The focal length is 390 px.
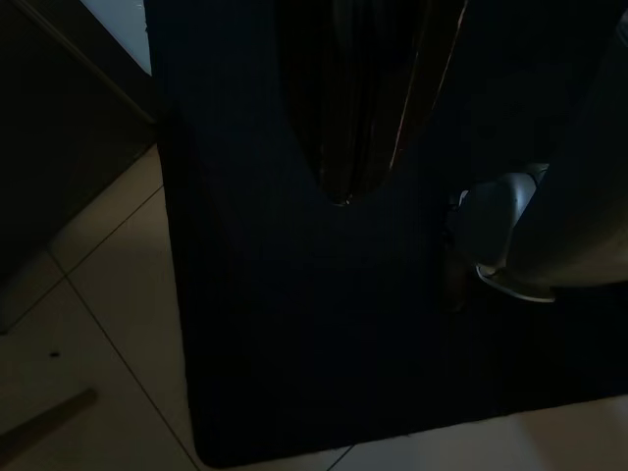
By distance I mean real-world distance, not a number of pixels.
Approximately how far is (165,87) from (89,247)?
15.00 inches

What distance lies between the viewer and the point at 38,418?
691mm

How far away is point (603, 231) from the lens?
0.665 ft

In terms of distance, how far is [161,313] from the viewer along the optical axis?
736 mm

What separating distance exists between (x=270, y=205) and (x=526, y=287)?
504 mm

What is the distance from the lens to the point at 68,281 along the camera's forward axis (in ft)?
2.621

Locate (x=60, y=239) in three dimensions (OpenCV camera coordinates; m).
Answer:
(-0.548, -0.002, 0.823)

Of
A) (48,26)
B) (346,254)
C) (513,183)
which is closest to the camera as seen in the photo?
(513,183)

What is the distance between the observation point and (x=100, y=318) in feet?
2.502

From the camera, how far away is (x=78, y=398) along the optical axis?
722 millimetres

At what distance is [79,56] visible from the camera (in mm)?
564

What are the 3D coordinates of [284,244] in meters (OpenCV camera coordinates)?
(-0.057, 0.007, 0.715)

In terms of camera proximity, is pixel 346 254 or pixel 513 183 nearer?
pixel 513 183

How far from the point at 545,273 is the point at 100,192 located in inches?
33.01

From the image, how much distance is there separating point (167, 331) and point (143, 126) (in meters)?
0.405

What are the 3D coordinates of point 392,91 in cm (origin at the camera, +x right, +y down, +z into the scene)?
(1.3, -2.6, 6.7)

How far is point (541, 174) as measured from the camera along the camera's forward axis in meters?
0.312

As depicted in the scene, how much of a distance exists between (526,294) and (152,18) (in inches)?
37.95

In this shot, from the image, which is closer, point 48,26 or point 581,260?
point 581,260

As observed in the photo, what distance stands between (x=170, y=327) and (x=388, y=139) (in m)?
0.733

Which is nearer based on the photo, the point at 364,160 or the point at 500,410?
the point at 364,160

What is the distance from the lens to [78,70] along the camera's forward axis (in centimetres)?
58.0

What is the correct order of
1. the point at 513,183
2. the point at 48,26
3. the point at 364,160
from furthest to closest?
the point at 48,26, the point at 513,183, the point at 364,160
